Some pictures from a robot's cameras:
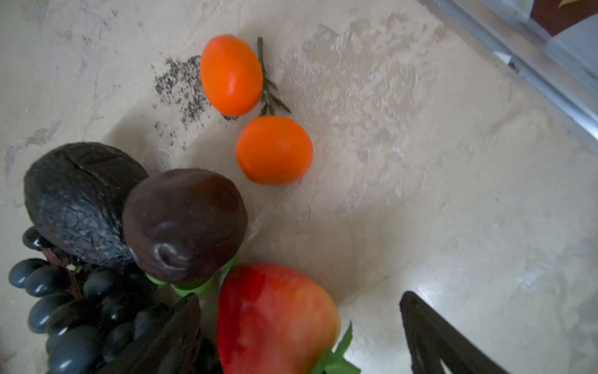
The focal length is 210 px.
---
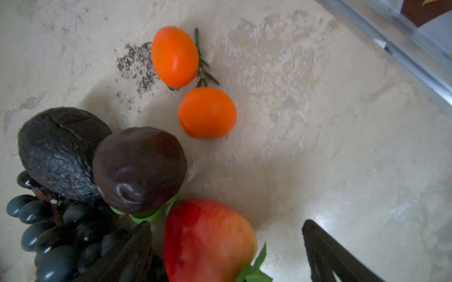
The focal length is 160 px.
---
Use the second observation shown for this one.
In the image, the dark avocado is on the left.
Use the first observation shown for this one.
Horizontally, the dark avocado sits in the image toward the left.
